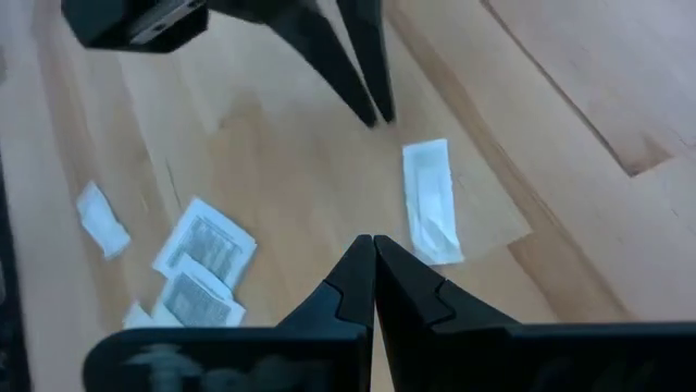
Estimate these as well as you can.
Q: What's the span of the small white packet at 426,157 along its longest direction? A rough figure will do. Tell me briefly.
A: It's 6 cm long.
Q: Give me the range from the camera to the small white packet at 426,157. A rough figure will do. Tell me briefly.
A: 18 cm or so.
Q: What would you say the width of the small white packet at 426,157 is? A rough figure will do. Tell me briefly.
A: Just about 2 cm.
